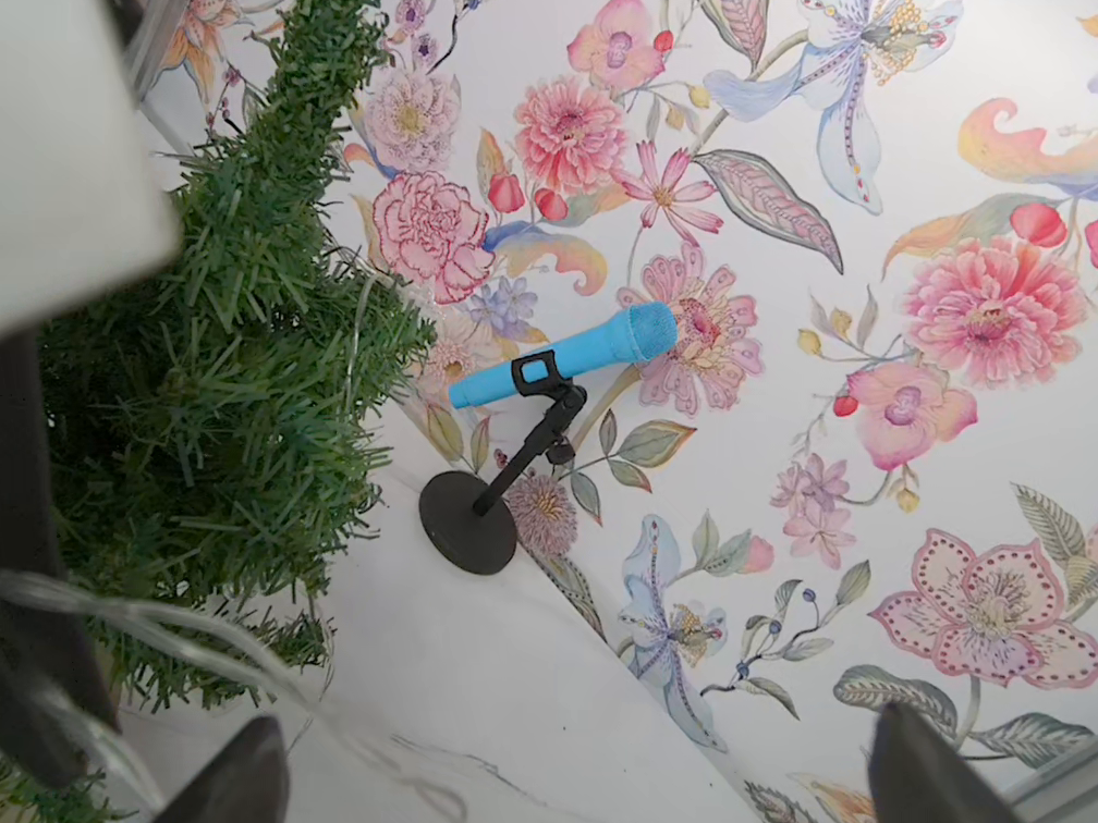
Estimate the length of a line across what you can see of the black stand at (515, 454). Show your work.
Real size ≈ 20.2 cm
Edges: (444, 557), (568, 379)
Size in the image = √((568 − 444)² + (557 − 379)²) = 217 px
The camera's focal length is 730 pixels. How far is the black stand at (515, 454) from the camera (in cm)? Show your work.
Distance from the camera = focal length × real size / size in the image = 730 × 20.2 / 217 = 68.0 cm
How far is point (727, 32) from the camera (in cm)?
64.9
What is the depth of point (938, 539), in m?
0.646
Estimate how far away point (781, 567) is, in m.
0.704
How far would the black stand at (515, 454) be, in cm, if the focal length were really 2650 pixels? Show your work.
Distance from the camera = focal length × real size / size in the image = 2650 × 20.2 / 217 = 246.7 cm
